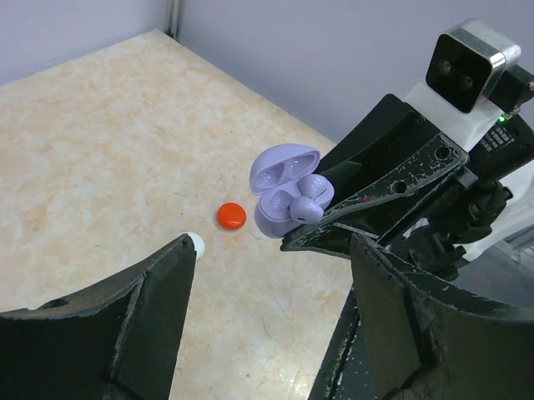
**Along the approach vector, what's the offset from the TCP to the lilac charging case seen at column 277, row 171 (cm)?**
4.3 cm

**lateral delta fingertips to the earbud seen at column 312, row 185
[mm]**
21 mm right

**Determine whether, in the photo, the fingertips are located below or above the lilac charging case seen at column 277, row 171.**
below

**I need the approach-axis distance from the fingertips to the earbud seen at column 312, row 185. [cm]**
3.8 cm

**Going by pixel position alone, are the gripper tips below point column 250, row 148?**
yes

